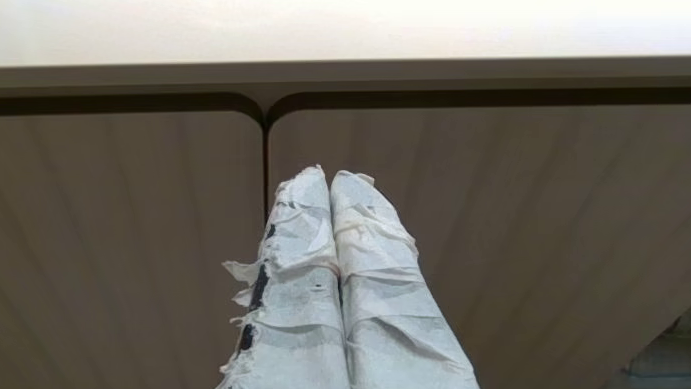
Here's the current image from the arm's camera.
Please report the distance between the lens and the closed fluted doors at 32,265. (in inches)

About 20.3 in

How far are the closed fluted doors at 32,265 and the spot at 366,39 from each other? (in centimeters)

About 33.2 cm

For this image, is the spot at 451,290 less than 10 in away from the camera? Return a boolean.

False

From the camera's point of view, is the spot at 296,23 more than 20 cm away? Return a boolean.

True

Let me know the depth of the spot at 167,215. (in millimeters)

About 480 mm

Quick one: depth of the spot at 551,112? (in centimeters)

About 43.4 cm

